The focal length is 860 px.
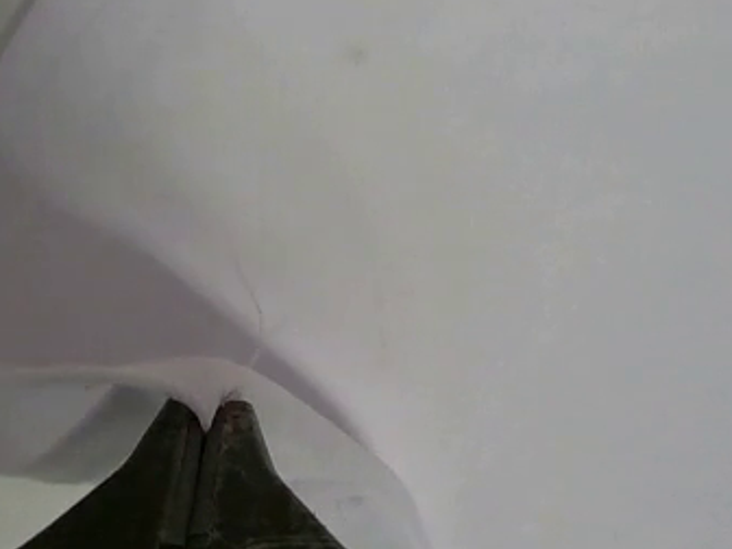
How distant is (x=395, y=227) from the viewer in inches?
7.62

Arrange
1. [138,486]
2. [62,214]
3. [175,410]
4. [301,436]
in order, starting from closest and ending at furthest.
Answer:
[138,486] → [175,410] → [62,214] → [301,436]

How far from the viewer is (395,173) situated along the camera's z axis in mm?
186

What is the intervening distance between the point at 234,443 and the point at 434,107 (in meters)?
0.092

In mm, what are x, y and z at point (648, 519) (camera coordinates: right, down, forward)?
(92, 81, 292)

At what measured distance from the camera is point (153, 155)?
6.48 inches

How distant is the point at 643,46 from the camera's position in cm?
19.0

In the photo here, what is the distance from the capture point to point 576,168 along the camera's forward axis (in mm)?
201

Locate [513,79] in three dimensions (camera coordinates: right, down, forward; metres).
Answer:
(0.029, -0.040, 0.183)

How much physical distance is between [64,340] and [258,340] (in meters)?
0.044

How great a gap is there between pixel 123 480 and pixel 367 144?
10.0 centimetres

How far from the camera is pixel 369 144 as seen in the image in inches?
7.08

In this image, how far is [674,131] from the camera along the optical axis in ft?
0.673

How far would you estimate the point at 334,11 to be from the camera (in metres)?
0.162

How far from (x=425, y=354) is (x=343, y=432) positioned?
3.0 centimetres

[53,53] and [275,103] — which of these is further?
[275,103]

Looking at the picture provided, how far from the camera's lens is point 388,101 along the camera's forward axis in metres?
0.176

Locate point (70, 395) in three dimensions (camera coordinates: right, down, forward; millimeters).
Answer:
(-68, 28, 189)

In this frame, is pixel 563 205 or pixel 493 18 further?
pixel 563 205

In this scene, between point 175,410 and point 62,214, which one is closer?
point 175,410

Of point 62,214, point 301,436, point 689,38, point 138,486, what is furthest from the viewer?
point 301,436

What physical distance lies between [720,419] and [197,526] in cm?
22.5

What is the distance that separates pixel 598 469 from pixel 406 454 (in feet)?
0.221
